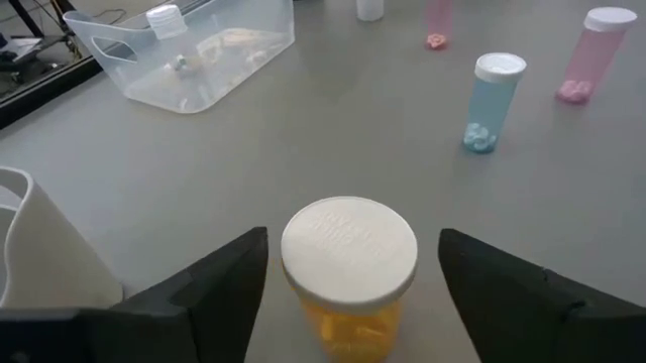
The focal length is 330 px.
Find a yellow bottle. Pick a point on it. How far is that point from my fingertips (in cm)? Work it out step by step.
Where the fingertips would meet: pixel (356, 241), depth: about 11.0 cm
Yellow bottle: pixel (349, 271), depth: about 9.4 cm
Ahead = object depth - fingertip depth = 9.4 - 11.0 = -1.6 cm
Right of the fingertips: about -0.3 cm
Down from the fingertips: about 0.6 cm
Total distance = sqrt(ahead^2 + right^2 + down^2) = sqrt((-1.6)^2 + (-0.3)^2 + 0.6^2) = 1.7 cm
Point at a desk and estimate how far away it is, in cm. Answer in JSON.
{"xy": [302, 151], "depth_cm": 24.6}
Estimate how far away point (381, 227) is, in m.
0.103
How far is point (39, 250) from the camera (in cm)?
12.9
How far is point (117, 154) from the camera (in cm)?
27.2
